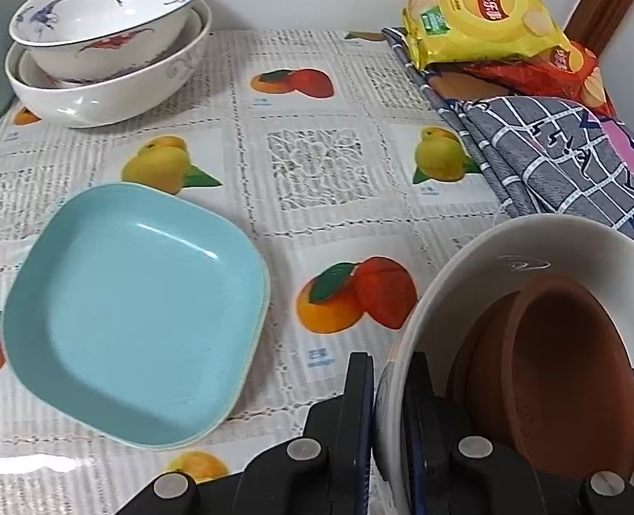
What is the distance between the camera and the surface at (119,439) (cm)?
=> 18.1
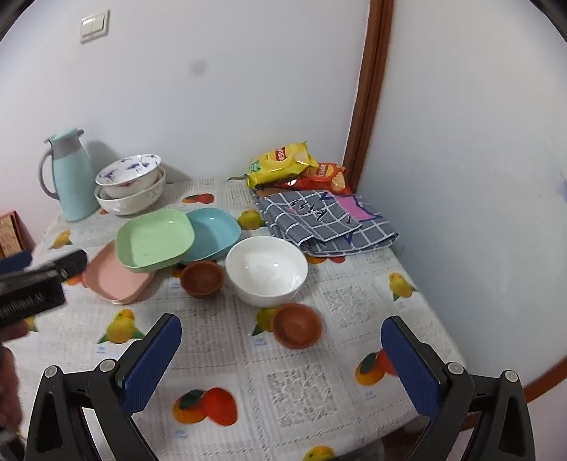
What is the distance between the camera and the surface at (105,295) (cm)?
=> 30.4
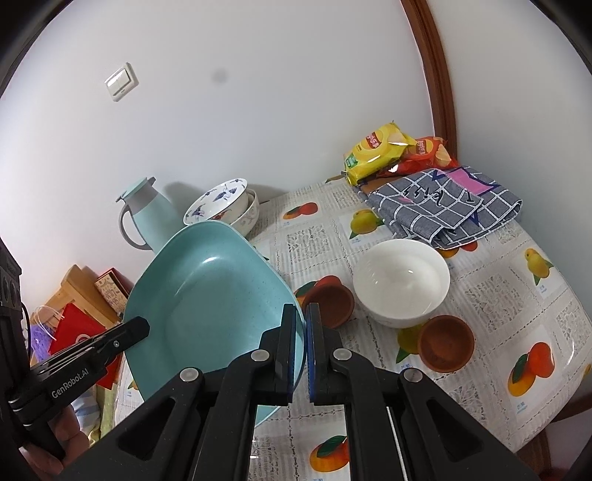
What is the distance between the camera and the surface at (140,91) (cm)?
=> 37.0
